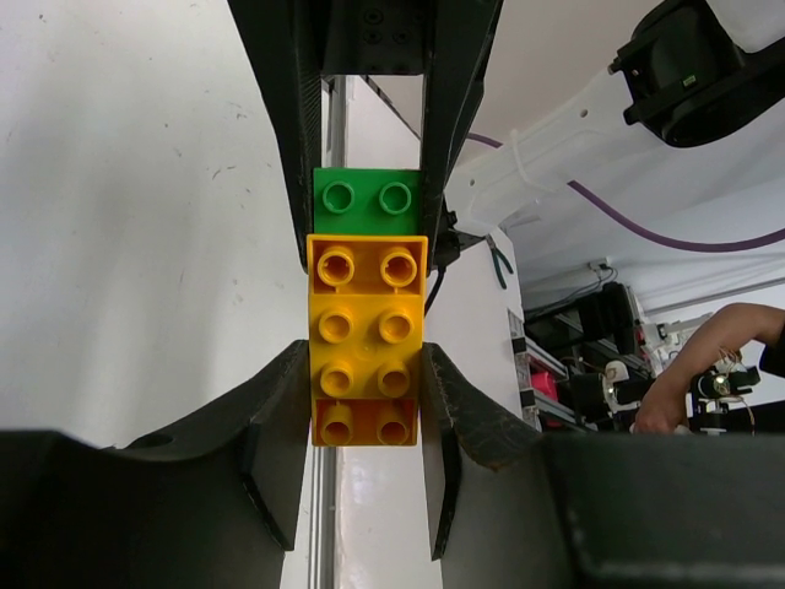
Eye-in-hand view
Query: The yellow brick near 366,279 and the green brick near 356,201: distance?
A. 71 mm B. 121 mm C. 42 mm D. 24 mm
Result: D
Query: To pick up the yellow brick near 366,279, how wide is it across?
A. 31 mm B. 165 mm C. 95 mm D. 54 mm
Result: A
